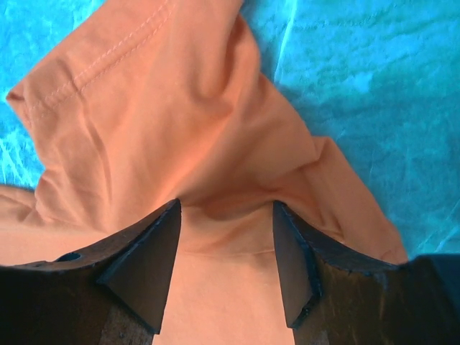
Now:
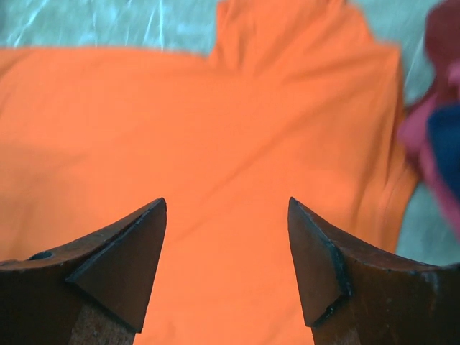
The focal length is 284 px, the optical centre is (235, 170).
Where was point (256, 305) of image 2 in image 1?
out of view
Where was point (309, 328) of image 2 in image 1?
on the gripper
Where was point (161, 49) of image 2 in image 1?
out of view
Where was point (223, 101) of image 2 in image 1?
hidden
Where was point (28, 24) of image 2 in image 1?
out of view
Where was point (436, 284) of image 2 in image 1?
on the gripper
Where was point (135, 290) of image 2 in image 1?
on the gripper
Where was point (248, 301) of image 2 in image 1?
out of view
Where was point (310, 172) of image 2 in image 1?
hidden
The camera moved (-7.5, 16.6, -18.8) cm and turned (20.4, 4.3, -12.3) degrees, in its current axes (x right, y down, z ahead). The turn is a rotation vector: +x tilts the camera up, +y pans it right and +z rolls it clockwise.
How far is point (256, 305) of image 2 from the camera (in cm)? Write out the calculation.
Match in image 1: out of view, so can't triangulate
Depth by eye: about 33.3 cm
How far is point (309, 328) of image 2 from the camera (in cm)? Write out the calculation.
Match in image 1: it moves with the camera, so can't triangulate
Depth by eye: about 10.5 cm
